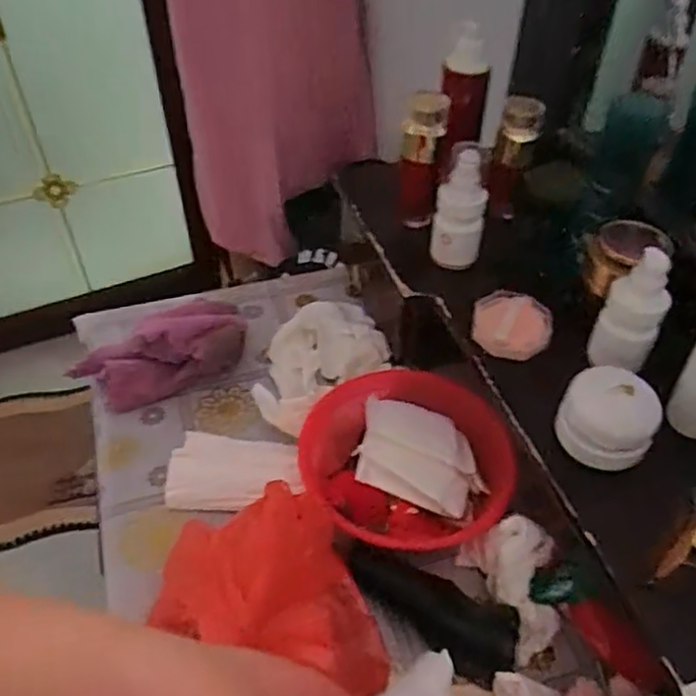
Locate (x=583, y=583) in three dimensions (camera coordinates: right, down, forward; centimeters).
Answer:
(17.5, 17.5, 50.2)

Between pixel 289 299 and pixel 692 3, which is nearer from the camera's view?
pixel 692 3

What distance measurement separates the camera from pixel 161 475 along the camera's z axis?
60.3 centimetres

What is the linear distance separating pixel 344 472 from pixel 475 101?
1.164ft

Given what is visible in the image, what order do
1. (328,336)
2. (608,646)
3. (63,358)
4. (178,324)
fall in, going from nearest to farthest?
(608,646) < (178,324) < (328,336) < (63,358)

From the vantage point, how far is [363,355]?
2.231ft

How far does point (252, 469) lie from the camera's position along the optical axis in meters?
0.582

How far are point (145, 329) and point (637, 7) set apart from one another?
536mm

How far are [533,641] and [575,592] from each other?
1.89 inches

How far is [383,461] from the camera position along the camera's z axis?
549 millimetres

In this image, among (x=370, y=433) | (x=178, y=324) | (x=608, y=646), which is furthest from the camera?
(x=178, y=324)

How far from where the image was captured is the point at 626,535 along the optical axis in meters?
0.501

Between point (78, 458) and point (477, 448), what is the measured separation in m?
1.188

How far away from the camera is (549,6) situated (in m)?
0.708

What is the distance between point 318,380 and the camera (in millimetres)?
670

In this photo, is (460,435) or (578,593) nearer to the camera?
(578,593)

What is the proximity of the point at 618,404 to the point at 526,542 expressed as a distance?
0.423 ft

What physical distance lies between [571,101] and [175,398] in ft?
1.580

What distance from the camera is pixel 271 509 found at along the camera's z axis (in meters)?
0.480

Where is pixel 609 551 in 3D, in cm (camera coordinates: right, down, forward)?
(19.6, 15.2, 50.4)

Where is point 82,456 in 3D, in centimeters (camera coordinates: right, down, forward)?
(-59.9, 24.5, 151.6)

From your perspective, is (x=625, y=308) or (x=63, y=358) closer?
(x=625, y=308)

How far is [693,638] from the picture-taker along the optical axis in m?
0.454
